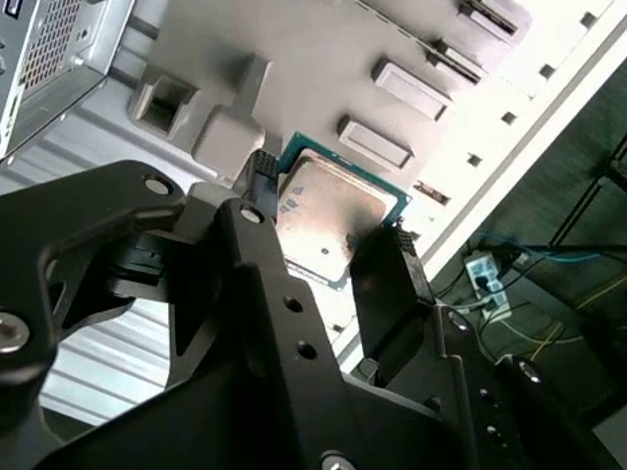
What distance is the surface at (623, 275) from the camera at, in cm? Answer: 148.6 centimeters
Roughly how far is the surface at (623, 275) from the cpu @ (324, 210) in the actual scene, in cm? Answer: 159.0 centimeters
Which of the surface at (506, 337) and the cpu @ (324, 210) is at the front, depth-wise? Answer: the cpu @ (324, 210)
Distance of the surface at (207, 46) from the lens, in cm? Answer: 37.2 centimeters
closer to camera: the surface at (232, 226) or the surface at (285, 158)? Answer: the surface at (232, 226)
10 centimeters: is the surface at (285, 209) farther than that from the camera? Return a boolean. Answer: true
Tell me the distance between the camera and the surface at (339, 212). (in cm) Answer: 15.0 centimeters
Measure the surface at (285, 158) to the surface at (506, 337), straight line. (in cm) Answer: 160.7 centimeters
